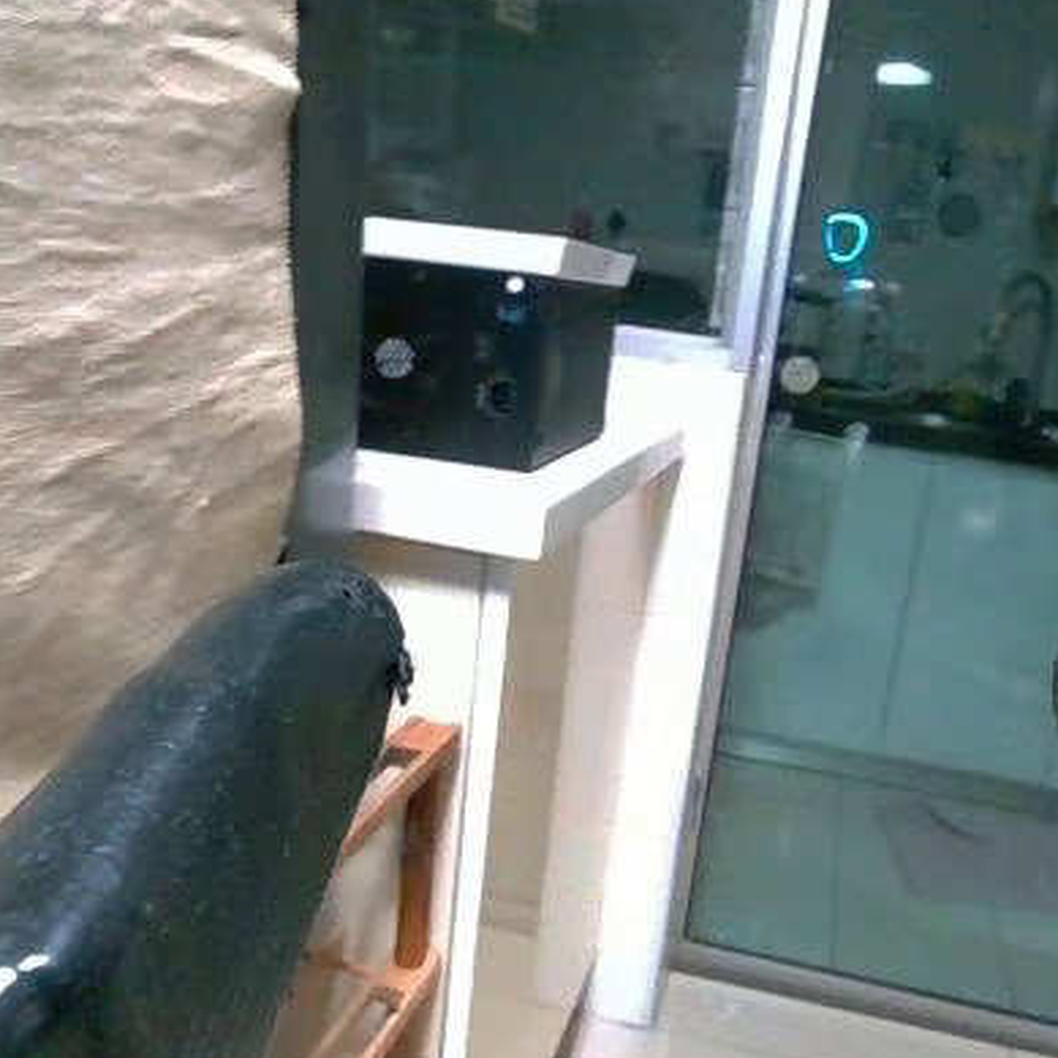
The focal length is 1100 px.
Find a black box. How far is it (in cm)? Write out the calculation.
Pixel: (488, 322)
Edge pixels: (470, 461), (500, 231)
Span in pixels = √((500 − 470)² + (461 − 231)²) = 232 px
True span ≈ 15.8 cm
Depth = focal length × true span ÷ span in pixels = 1100 × 15.8 ÷ 232 = 74.9 cm
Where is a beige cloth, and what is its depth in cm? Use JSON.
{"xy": [39, 382], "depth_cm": 34.4}
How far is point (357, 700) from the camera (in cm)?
9.0
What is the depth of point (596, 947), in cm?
119.2
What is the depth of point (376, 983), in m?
0.717
